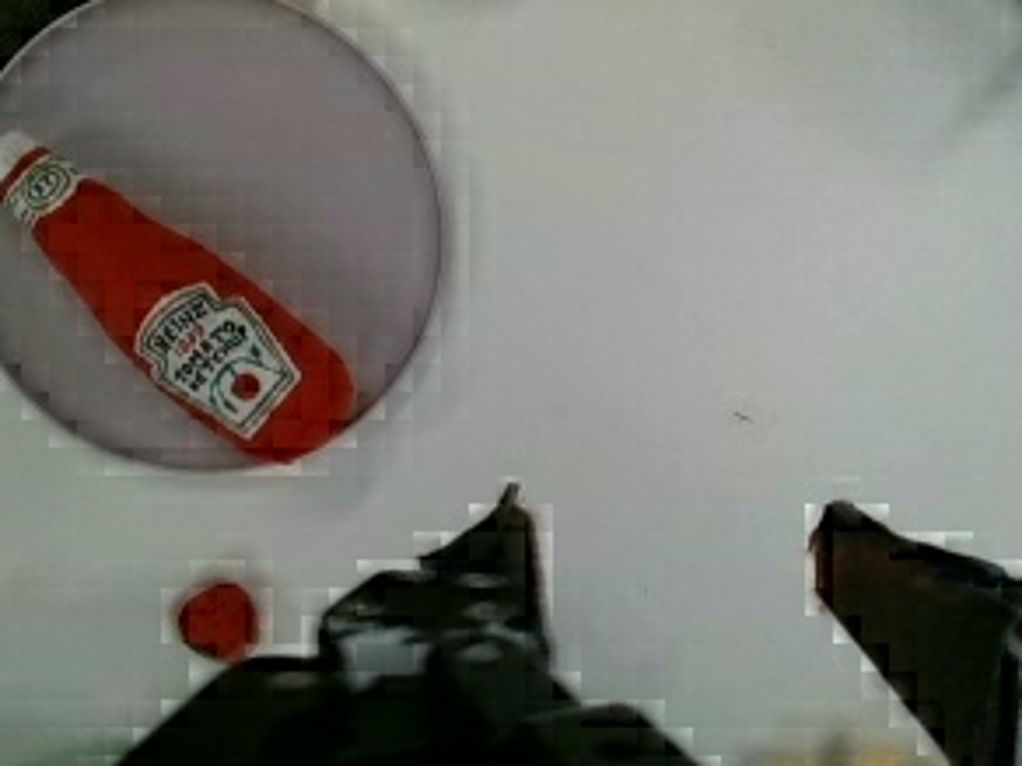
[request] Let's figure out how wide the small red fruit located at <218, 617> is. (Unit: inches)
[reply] 1.6
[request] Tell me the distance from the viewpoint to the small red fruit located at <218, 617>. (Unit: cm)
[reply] 56.6
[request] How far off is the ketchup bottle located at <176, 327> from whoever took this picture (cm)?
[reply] 50.9
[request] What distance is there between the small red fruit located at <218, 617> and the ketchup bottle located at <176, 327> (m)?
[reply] 0.161
